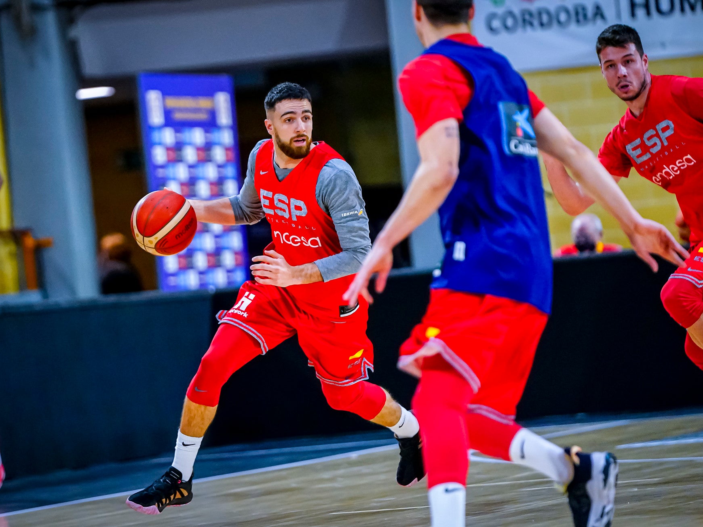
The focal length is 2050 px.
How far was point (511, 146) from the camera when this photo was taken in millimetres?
5944

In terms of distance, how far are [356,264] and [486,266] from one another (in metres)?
2.61

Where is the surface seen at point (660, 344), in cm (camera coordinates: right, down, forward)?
(212, 56, 1410)

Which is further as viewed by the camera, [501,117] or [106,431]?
[106,431]

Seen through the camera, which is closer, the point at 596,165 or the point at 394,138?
the point at 596,165

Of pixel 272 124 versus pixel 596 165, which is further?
pixel 272 124

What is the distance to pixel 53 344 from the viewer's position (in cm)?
1339

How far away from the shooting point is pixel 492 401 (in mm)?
5986

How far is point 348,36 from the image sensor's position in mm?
20516

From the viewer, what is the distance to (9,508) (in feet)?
34.9

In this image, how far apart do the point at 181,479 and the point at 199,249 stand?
10773 mm

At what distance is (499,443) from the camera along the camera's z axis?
5881mm

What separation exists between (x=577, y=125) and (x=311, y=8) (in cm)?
379

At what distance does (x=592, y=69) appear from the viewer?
17994 mm

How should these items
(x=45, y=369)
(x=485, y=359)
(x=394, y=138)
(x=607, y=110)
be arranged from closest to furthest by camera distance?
(x=485, y=359)
(x=45, y=369)
(x=607, y=110)
(x=394, y=138)

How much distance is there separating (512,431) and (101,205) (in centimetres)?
2625

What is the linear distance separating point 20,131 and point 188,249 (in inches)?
84.1

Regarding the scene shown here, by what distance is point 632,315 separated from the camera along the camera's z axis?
46.5 feet

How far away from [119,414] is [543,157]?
788 cm

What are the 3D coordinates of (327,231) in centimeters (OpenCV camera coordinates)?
(-10, -14, 877)

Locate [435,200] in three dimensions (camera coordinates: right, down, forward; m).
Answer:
(0.23, -0.17, 5.52)

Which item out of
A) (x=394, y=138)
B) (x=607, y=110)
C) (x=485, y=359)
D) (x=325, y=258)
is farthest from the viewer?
(x=394, y=138)

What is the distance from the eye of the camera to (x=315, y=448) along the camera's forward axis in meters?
13.9
